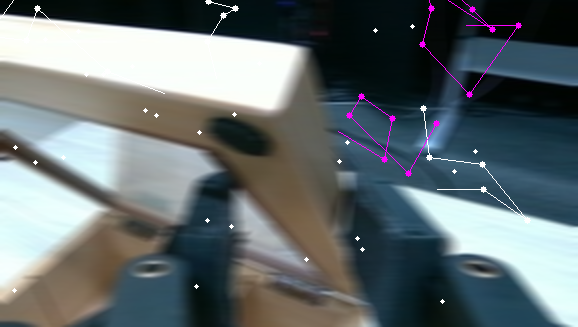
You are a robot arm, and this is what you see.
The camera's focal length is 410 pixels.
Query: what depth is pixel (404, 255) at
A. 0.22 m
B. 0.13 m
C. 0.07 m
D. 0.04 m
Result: C
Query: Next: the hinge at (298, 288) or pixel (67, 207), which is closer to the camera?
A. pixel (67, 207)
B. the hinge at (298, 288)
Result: B
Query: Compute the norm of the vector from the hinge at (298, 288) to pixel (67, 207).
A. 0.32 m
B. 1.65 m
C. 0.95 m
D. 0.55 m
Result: A
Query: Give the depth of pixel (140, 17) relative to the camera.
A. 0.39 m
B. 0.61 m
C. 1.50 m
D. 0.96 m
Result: C
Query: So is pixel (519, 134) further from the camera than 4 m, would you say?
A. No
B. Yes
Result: A
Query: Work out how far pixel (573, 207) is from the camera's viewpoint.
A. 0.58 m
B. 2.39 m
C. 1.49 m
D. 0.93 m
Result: C
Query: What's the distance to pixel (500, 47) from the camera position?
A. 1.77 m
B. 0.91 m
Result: A
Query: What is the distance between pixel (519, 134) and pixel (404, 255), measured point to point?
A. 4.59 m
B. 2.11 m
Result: B
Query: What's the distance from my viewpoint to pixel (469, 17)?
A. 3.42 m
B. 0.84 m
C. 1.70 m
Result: C
